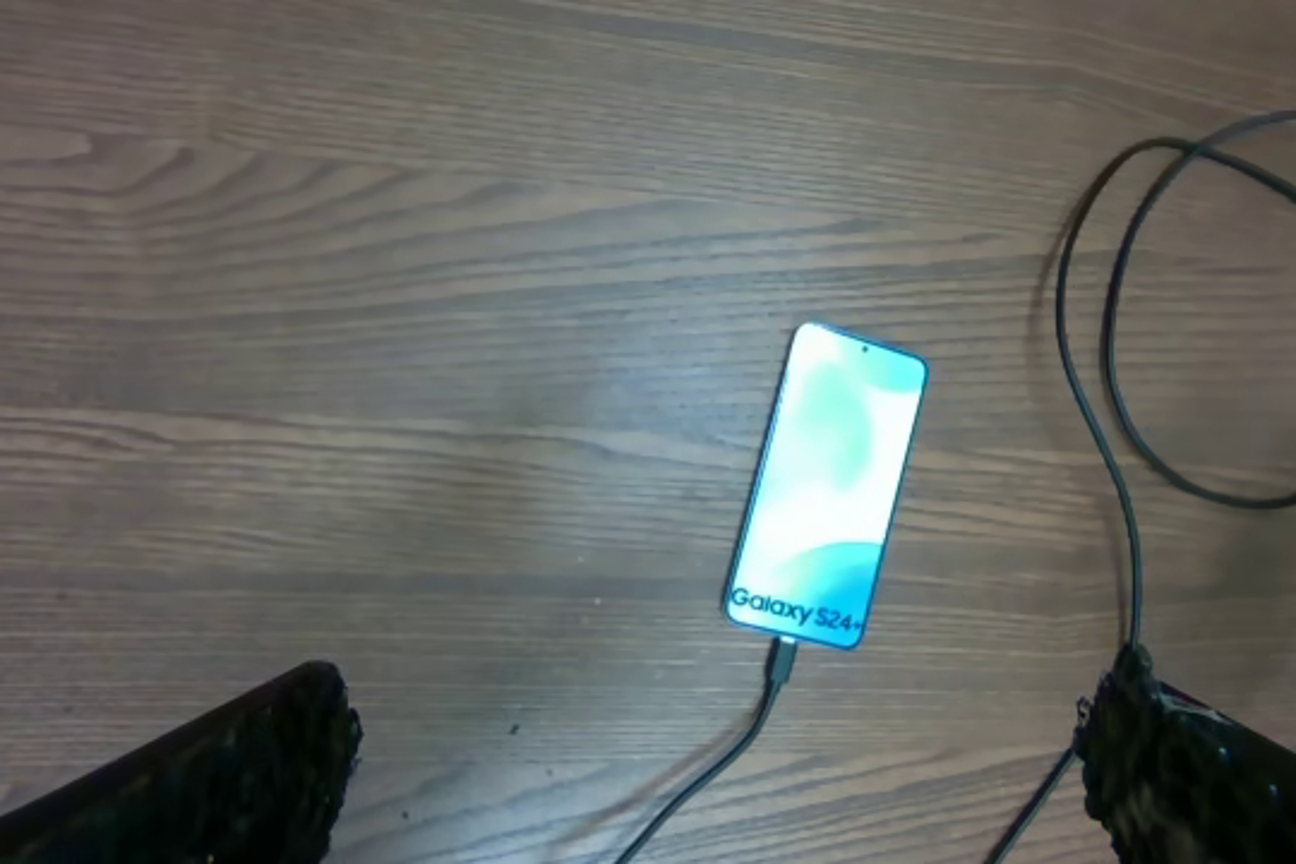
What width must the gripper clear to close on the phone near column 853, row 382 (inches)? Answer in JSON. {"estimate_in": 2.9}
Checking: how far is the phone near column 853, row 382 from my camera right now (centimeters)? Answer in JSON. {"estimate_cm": 40.5}
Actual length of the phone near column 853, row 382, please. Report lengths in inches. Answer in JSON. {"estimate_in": 6.2}
